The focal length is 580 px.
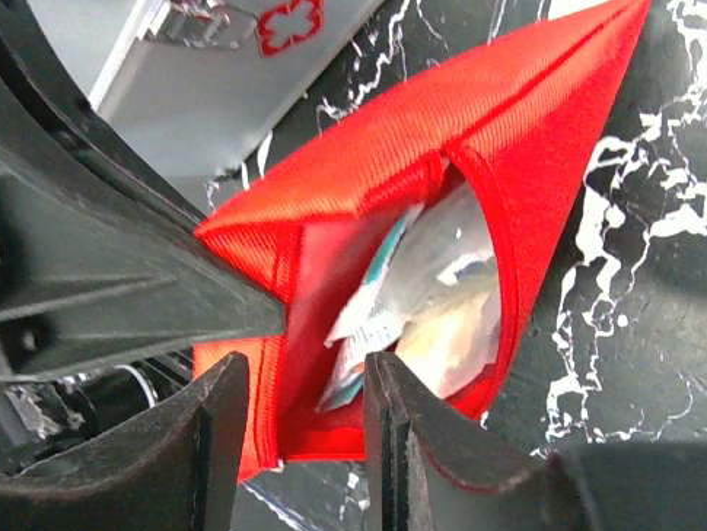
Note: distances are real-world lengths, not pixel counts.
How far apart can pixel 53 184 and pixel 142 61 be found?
0.113 meters

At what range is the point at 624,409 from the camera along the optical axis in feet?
0.803

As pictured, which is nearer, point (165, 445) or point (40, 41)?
point (165, 445)

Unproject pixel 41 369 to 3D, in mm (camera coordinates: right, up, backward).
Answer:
(-89, -30, -158)

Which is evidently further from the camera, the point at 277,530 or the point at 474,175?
the point at 277,530

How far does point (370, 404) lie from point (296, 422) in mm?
88

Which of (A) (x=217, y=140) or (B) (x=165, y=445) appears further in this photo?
(A) (x=217, y=140)

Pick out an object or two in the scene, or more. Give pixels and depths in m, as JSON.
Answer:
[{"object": "pouch", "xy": [524, 118], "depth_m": 0.134}]

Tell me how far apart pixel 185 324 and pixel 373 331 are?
61 millimetres

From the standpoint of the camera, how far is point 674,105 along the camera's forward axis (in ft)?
0.711

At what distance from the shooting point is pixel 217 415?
0.100 m

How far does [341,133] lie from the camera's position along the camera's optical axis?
14.5 centimetres

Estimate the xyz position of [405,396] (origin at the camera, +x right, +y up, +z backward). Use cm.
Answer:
(1.0, -2.4, -10.5)

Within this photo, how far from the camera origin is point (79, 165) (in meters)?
0.142

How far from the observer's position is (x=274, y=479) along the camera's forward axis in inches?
15.87

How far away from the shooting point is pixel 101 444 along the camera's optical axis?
0.269 feet

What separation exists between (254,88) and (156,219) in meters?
0.155

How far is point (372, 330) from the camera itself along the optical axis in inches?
7.50
